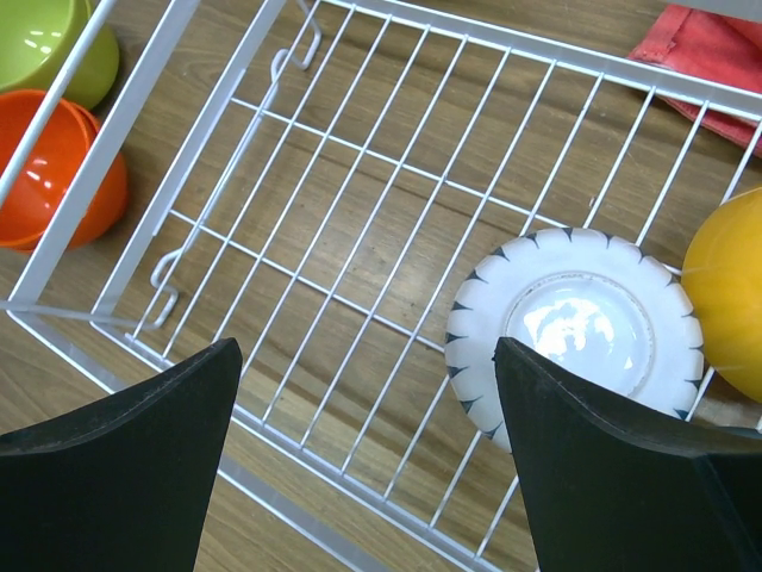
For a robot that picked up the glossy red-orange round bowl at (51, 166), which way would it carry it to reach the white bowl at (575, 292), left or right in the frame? Right.
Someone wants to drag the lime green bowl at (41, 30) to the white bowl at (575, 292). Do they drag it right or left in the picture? Right.
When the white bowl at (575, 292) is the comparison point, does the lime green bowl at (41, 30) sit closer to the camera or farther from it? Farther.
